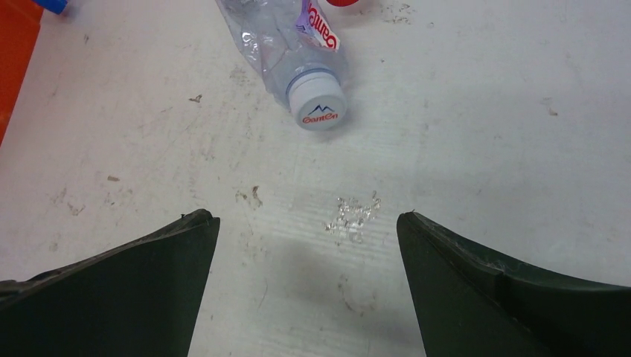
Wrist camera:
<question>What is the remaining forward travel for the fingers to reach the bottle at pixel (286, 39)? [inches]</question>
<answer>4.3</answer>
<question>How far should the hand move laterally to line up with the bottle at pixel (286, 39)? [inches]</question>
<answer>left: 0.5</answer>
